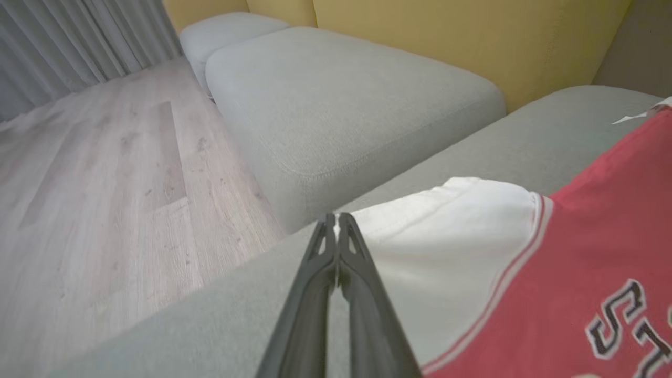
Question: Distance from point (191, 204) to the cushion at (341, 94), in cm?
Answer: 71.5 cm

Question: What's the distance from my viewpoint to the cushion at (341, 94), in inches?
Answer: 22.1 in

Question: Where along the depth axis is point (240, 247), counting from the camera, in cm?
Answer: 77.2 cm

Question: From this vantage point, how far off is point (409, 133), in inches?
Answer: 19.0 in

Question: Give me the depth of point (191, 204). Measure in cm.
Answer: 94.4 cm

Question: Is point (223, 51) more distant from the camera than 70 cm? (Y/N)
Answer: Y

